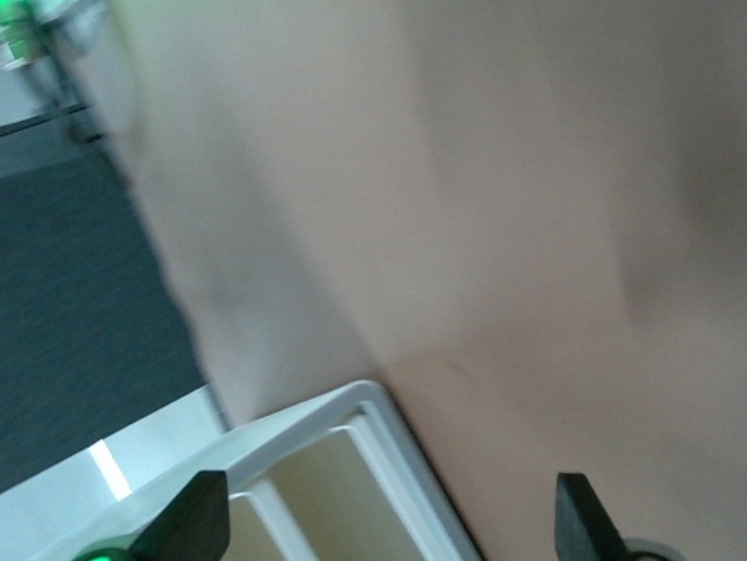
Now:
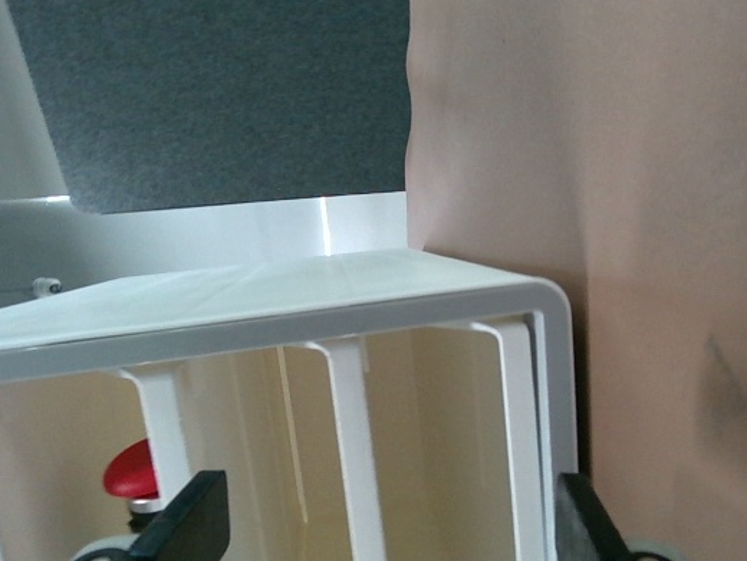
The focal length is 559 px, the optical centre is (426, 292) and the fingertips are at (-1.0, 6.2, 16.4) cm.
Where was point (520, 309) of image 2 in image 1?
[351, 406]
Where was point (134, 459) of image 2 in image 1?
out of view
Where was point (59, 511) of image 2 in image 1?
out of view
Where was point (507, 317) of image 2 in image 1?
[346, 415]
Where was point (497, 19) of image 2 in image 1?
[250, 241]
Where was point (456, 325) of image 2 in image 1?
[318, 437]
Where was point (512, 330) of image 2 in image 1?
[354, 420]
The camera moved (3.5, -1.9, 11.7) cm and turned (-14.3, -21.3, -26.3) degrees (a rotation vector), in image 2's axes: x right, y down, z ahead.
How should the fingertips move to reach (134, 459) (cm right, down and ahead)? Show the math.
In image 1: out of view, so can't triangulate
Estimated depth ≈ 21.6 cm
Right of the camera = (x - centre x) * depth / focal length = (134 - 426) * 21.6 / 559 = -11.3 cm
Down from the camera = (y - centre y) * depth / focal length = (459 - 292) * 21.6 / 559 = 6.5 cm
From the fingertips = (right, down, depth) - fingertips = (-11.3, 6.5, 21.6) - (-1.0, 6.2, 16.4) = (-10.3, 0.3, 5.2) cm
If I closed now, would that point be between the fingertips? no
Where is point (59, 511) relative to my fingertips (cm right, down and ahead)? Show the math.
In image 1: out of view, so can't triangulate
Estimated depth ≈ 22.4 cm
Right of the camera ≈ -14.9 cm
Down from the camera ≈ 8.9 cm
From the fingertips = (right, down, depth) - fingertips = (-14.9, 8.9, 22.4) - (-1.0, 6.2, 16.4) = (-13.9, 2.7, 6.0) cm
If I closed now, would that point be between the fingertips? no
